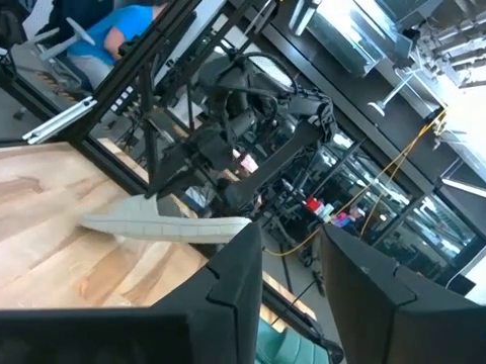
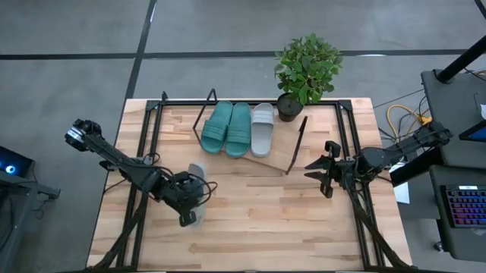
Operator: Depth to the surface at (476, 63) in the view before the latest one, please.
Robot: Around 2.92 m.
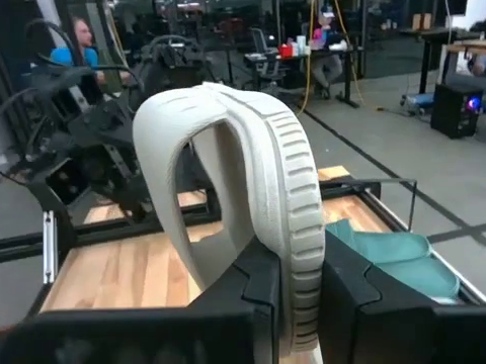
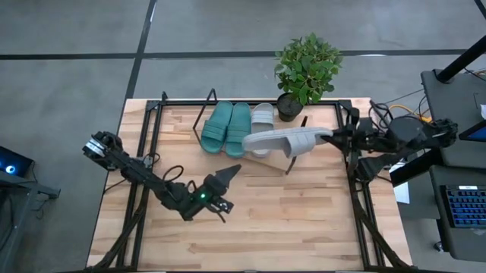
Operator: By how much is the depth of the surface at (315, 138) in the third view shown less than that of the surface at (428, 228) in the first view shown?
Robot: 0.69 m.
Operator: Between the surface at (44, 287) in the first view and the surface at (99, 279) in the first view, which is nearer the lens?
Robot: The surface at (44, 287) in the first view.
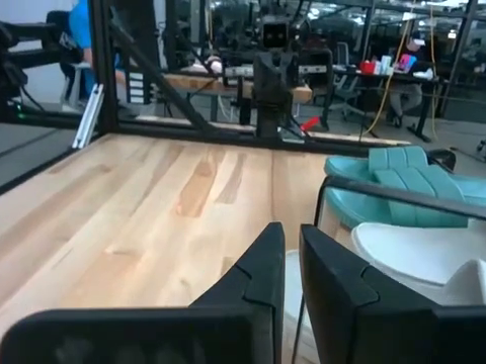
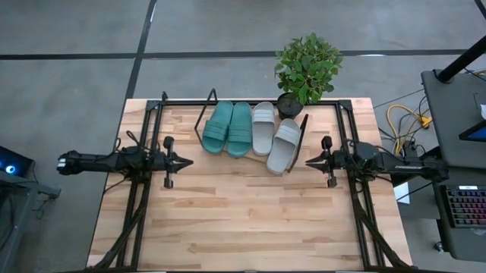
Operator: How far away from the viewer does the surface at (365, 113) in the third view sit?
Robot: Around 4.32 m.
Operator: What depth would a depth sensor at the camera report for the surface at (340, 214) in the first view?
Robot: Around 4.44 m.
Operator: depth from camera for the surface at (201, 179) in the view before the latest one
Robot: Around 0.58 m.
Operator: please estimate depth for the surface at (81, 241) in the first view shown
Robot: Around 0.49 m.
